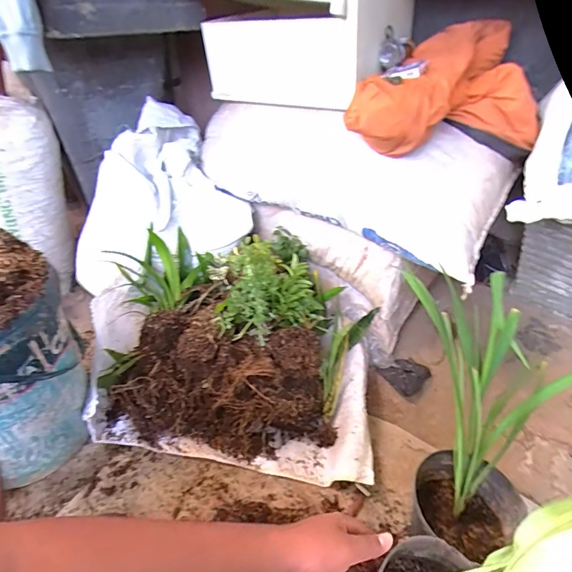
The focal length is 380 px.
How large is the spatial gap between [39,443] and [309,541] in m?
0.573

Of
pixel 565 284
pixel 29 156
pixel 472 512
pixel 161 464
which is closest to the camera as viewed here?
pixel 472 512

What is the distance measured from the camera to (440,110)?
0.761m

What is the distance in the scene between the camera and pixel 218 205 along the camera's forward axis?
43.77 inches

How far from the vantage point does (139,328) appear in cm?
95.2

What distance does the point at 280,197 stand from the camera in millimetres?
1261

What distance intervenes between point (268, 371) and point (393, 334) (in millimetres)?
464

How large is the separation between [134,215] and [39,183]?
0.870ft

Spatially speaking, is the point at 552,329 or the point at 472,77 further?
the point at 552,329

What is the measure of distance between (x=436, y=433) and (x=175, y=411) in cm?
59.5

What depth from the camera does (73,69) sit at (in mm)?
1019

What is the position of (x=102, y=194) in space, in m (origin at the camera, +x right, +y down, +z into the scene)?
(-0.531, -0.266, 1.116)

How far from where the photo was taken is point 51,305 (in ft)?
2.104

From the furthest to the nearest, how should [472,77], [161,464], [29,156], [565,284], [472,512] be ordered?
[565,284] → [29,156] → [472,77] → [161,464] → [472,512]

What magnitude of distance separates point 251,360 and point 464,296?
46.3 centimetres

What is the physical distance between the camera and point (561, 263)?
3.811 feet

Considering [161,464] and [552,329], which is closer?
[161,464]

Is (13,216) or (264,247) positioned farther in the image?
(13,216)

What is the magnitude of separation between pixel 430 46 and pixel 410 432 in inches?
36.88

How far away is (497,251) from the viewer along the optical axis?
4.846 ft

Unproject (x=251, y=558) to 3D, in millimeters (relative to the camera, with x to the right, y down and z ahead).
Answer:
(-33, 261, 369)

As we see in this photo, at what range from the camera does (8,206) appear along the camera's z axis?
1033 millimetres

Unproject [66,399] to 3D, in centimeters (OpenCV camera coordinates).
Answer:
(-42.0, 21.8, 73.6)
